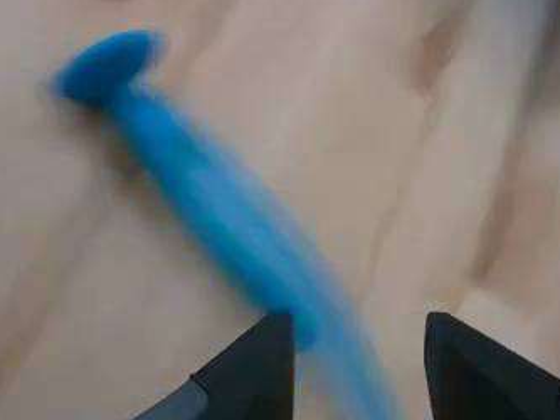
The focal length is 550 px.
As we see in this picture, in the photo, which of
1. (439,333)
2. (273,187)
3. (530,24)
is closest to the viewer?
(439,333)

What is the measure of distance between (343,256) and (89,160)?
83mm

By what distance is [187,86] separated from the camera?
0.551 feet

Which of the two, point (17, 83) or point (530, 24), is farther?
point (530, 24)

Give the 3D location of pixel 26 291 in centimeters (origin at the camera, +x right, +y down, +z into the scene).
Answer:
(-6.1, 2.0, 13.5)

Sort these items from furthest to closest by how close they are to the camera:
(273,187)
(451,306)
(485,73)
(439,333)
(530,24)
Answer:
(530,24) → (485,73) → (451,306) → (273,187) → (439,333)

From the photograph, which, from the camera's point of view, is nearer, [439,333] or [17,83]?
[439,333]

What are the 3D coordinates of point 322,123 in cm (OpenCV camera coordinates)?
(1.5, -2.9, 18.9)

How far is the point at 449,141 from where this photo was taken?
0.709ft

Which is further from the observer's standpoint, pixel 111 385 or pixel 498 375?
pixel 111 385

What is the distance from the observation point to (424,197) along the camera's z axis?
0.667 ft

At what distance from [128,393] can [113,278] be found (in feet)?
0.099

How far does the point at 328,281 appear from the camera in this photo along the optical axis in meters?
0.175

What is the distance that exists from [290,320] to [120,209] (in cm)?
7.0

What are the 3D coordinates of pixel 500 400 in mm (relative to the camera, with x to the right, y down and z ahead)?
(30, 26, 70)

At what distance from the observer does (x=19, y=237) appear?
137mm

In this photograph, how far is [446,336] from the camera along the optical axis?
0.091 metres

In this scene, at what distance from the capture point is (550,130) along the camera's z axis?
0.250m

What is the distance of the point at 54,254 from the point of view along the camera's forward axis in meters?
0.140

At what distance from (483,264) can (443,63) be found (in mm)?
85

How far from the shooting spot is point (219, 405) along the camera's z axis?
0.216ft

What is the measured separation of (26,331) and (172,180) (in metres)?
0.051
